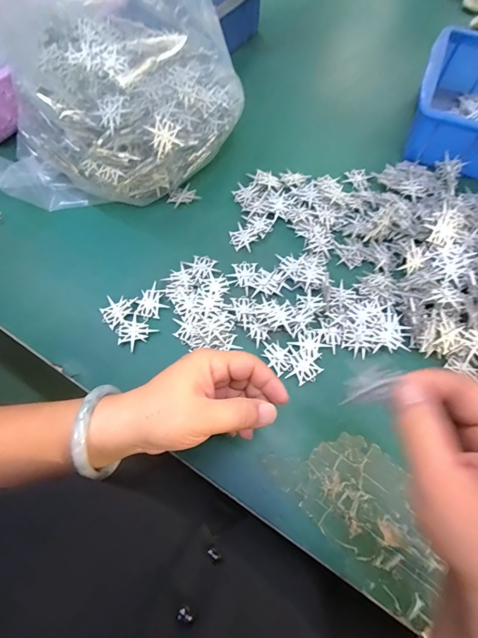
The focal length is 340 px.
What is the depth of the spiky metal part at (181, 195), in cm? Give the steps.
Opposite edges: (167, 203), (195, 189)
Physical span ≈ 3.8 cm
Span in pixels = √((195 − 167)² + (203 − 189)²) = 31 px
Distance from the camera = focal length × physical span ÷ span in pixels = 340 × 3.8 ÷ 31 = 41.7 cm
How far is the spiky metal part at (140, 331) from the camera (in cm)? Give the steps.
Opposite edges: (118, 344), (146, 321)
Physical span ≈ 3.7 cm
Span in pixels = √((146 − 118)² + (344 − 321)²) = 36 px
Distance from the camera = focal length × physical span ÷ span in pixels = 340 × 3.7 ÷ 36 = 34.9 cm
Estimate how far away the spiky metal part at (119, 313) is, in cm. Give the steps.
Opposite edges: (99, 310), (132, 310)
Physical span ≈ 3.4 cm
Span in pixels = 132 − 99 = 33 px
Distance from the camera = focal length × physical span ÷ span in pixels = 340 × 3.4 ÷ 33 = 35.0 cm
